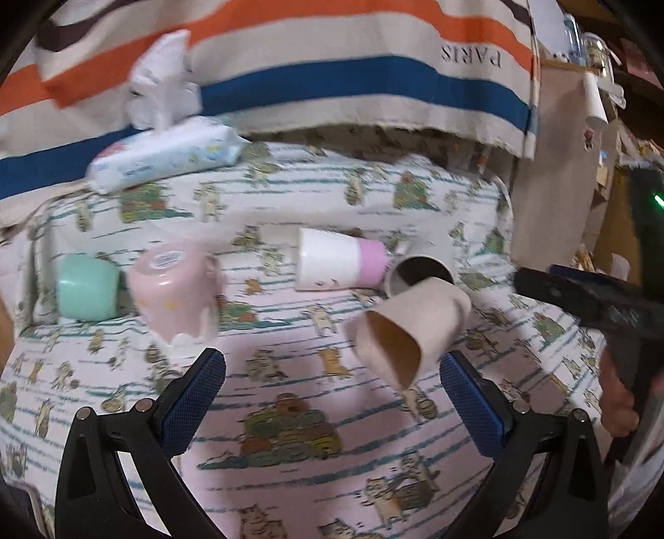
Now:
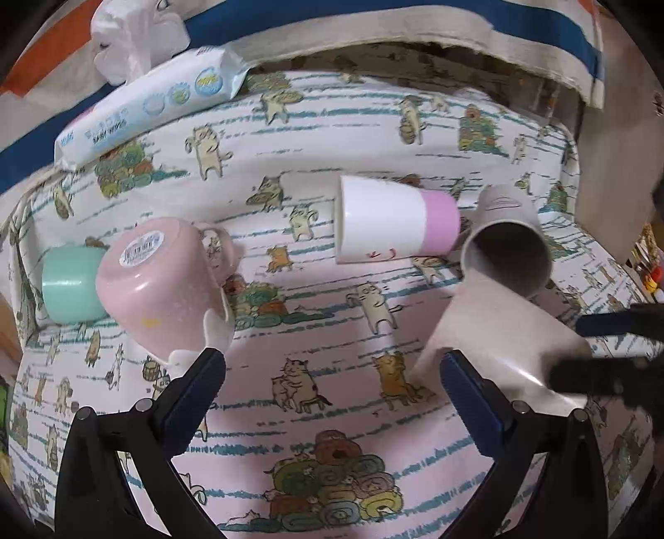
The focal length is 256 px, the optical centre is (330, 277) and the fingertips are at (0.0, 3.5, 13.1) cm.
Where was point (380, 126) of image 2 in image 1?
[332, 192]
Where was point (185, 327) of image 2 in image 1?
[190, 316]
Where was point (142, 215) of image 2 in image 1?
[150, 242]
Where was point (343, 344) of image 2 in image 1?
[297, 341]
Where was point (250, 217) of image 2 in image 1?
[234, 255]
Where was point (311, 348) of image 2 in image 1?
[274, 343]
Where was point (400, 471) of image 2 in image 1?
[338, 422]
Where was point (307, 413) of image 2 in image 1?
[271, 382]
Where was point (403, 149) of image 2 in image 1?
[349, 209]
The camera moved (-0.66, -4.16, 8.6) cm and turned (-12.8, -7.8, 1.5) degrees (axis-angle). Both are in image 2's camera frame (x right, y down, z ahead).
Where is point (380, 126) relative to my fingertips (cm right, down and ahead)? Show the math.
In image 1: (332, 192)
Lens distortion: too large to triangulate
Depth by eye ≈ 21.5 cm
Right of the camera ≈ 4.9 cm
Down from the camera ≈ -14.7 cm
Offset = (right, down, depth) - fingertips = (4.9, -14.7, 21.5) - (0.0, 3.5, 13.1) = (4.9, -18.2, 8.4) cm
If I closed now, would that point be between the fingertips? no
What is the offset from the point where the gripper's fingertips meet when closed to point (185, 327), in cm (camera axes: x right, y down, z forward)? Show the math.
In image 1: (190, 316)
Lens distortion: noticeable, but triangulation still works here
Corrected for the turn = (190, 316) rotated by (12.8, 7.8, -1.5) degrees = (234, 261)
Parallax in y = 261 - 327 = -66 px
Pixels from centre = 261 - 277 = -16 px
Depth = (focal length × move down - pixels from centre × move ahead) / parallax = (256 × (-4.16) - (-16) × 8.6) / (-66) = (-1064.96 - (-137.6)) / (-66) = -927.36 / (-66) = 14.1 cm
Right of the camera ≈ -9.2 cm
Down from the camera ≈ 3.2 cm
Offset = (right, down, depth) - fingertips = (-9.2, 3.2, 14.1) - (0.0, 3.5, 13.1) = (-9.2, -0.3, 1.0) cm
If I closed now, would that point be between the fingertips? no
